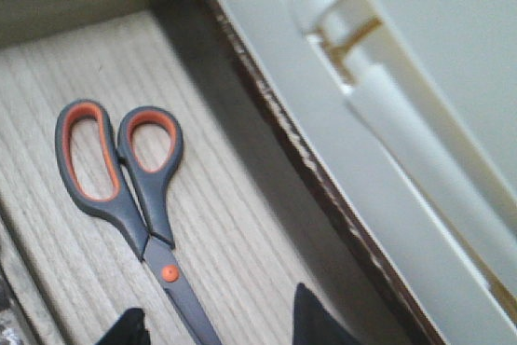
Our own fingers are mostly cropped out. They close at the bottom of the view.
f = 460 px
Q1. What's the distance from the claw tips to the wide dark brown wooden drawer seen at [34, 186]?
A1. Estimated at 0.187 m.

